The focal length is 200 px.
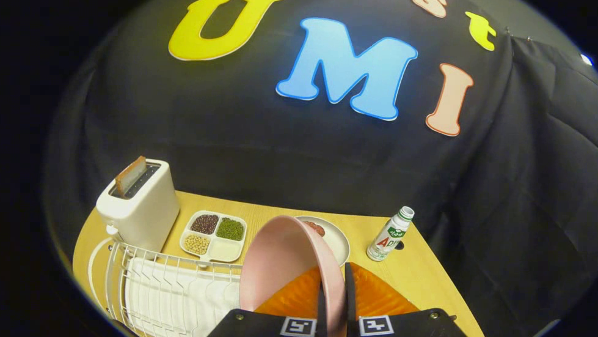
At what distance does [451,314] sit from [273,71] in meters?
0.890

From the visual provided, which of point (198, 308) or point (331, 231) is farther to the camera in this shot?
point (331, 231)

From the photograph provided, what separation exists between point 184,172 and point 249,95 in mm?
341

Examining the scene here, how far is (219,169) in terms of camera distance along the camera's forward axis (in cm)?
58.9

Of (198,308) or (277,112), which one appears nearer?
(198,308)

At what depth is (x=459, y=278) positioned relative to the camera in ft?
1.781

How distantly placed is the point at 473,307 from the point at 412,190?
28.69 inches

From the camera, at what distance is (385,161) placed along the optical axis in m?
0.608

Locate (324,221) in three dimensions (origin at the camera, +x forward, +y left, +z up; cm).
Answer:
(57.1, -7.3, -17.8)

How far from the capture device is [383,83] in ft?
1.602

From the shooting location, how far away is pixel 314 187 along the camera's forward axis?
2.109ft

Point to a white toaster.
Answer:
(140, 205)

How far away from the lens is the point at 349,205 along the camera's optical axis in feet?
2.242

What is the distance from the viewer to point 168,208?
1.417ft

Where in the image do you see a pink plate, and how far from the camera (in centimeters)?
[284, 260], 20.6 centimeters

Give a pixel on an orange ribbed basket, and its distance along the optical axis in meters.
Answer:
(379, 294), 0.080 meters

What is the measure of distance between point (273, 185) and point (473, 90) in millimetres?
827

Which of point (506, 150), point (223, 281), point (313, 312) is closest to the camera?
point (313, 312)

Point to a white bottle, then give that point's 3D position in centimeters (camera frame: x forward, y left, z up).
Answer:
(390, 233), at (42.5, -21.7, -18.2)

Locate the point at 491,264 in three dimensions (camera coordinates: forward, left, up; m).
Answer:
(0.422, -0.755, -0.437)

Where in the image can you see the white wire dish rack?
[156,294]

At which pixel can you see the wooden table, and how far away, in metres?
(430, 276), 0.417 metres

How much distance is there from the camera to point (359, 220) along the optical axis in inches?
25.84
